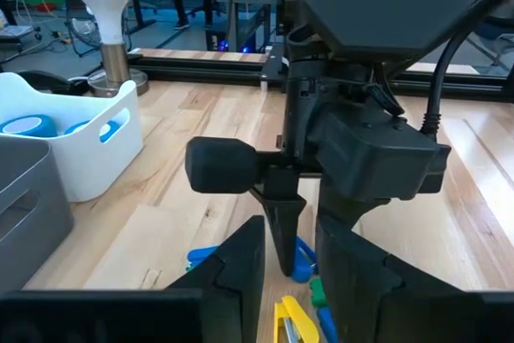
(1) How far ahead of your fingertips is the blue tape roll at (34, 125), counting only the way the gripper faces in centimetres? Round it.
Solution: approximately 28 cm
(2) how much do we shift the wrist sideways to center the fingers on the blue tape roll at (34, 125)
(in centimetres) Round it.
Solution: left 30 cm
